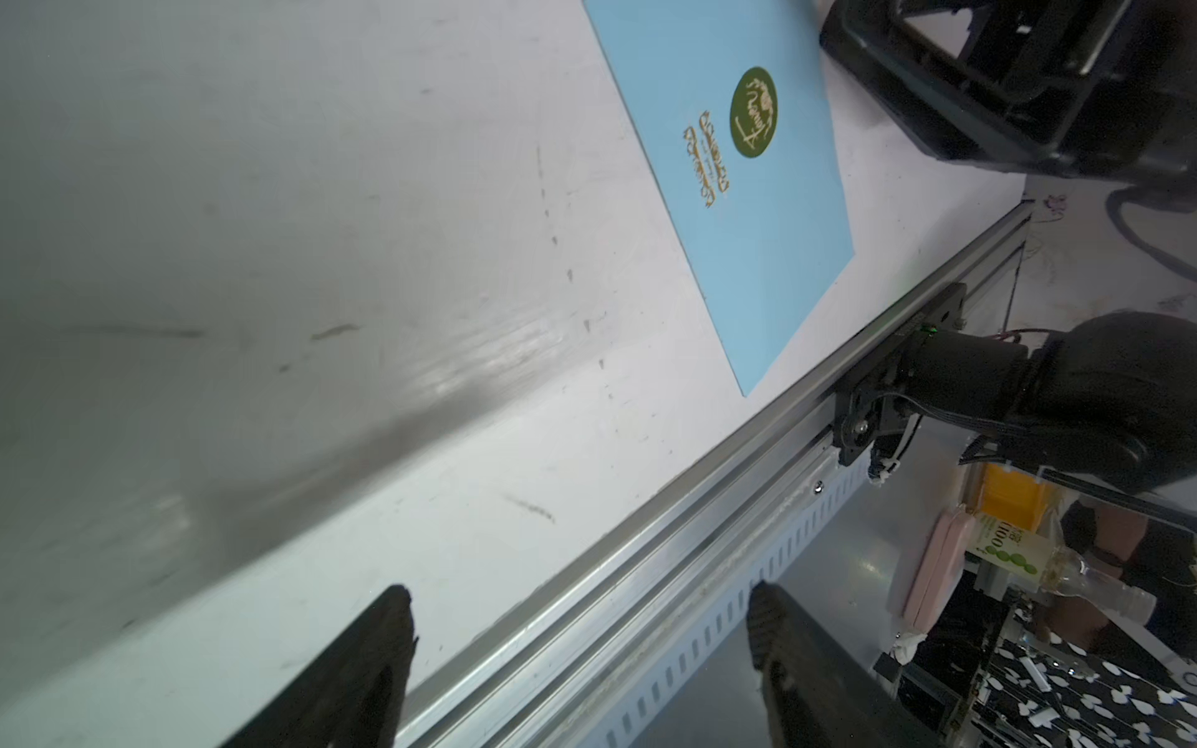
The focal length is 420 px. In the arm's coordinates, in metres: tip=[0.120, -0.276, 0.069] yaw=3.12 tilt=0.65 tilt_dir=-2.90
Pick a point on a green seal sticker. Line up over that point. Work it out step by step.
Green seal sticker: at (754, 100)
Where the gripper would land: (487, 483)
Error right in the image ≈ 0.121 m
Error up in the image ≈ 0.122 m
Image right, in the arm's axes = (cos(yaw), sin(yaw)) = (cos(3.12), sin(3.12)) = (-1.000, 0.022)
Image up, in the arm's axes = (-sin(yaw), cos(yaw)) = (-0.022, -1.000)
Move = error right × image right + error up × image up = 0.121 × (-1.000, 0.022) + 0.122 × (-0.022, -1.000) = (-0.124, -0.119) m
Goal = tip + move = (0.120, -0.276) + (-0.124, -0.119) = (-0.004, -0.395) m
Length of the move = √((-0.124)² + (-0.119)²) = 0.172 m
Lined up to begin with (within 0.02 m)? 0.172 ≥ 0.02, so no
